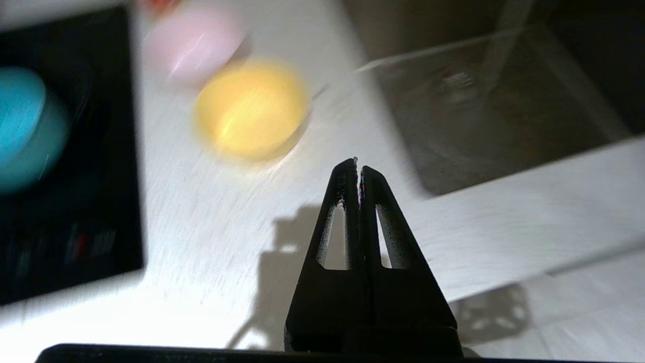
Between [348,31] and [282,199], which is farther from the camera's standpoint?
[348,31]

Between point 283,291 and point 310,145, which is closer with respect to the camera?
point 283,291

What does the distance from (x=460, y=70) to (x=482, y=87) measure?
0.037 meters

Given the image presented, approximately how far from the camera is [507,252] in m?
0.316

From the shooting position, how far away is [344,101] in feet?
1.313

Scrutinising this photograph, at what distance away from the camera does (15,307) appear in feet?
1.041

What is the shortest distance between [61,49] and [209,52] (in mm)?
207

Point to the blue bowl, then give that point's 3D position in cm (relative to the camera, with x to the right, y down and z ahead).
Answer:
(24, 126), at (-30.2, -6.6, 32.9)

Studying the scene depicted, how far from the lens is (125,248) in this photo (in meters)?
0.328

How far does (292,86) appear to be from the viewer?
1.193 feet

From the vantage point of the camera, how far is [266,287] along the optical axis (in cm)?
31.1

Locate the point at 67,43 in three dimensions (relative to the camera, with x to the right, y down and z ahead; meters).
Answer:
(-0.353, -0.205, 0.447)

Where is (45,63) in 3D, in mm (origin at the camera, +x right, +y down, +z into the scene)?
(-370, -171, 433)

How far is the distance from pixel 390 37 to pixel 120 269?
43.3cm

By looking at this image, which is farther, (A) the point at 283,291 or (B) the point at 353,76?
(B) the point at 353,76

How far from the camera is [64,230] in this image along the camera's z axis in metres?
0.338

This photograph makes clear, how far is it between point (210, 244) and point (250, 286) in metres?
0.061

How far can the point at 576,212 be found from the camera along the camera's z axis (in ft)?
1.081
